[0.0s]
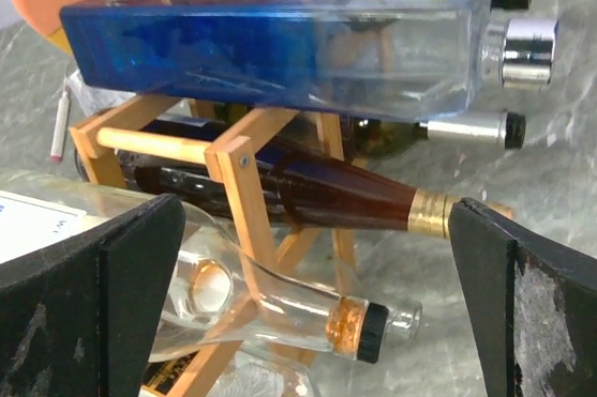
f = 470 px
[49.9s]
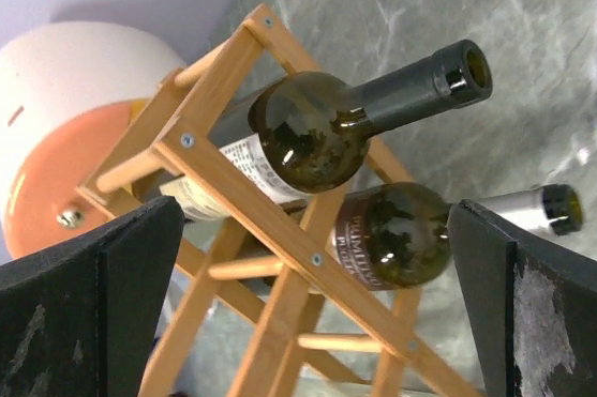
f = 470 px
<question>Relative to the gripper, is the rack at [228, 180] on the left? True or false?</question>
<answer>True</answer>
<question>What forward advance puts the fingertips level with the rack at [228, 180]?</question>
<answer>63 millimeters</answer>
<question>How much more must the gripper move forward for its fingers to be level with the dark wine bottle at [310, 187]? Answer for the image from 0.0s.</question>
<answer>102 millimeters</answer>
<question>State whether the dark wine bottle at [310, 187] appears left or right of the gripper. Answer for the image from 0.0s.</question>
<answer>Left</answer>
